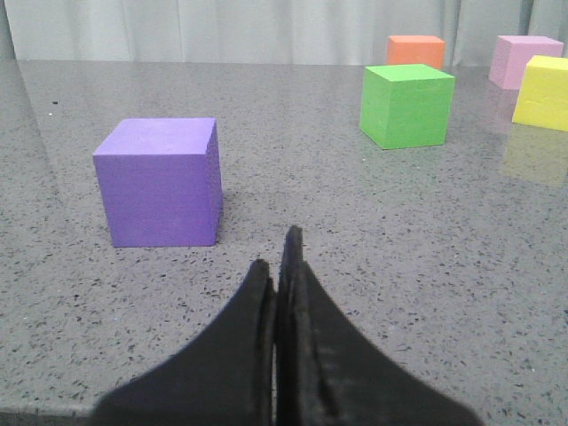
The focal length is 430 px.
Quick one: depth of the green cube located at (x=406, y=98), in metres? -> ~0.374m
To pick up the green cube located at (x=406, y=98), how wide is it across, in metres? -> ~0.080m
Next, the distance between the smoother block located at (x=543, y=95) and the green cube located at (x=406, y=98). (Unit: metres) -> ~0.162m
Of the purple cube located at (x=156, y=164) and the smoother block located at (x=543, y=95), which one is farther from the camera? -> The smoother block
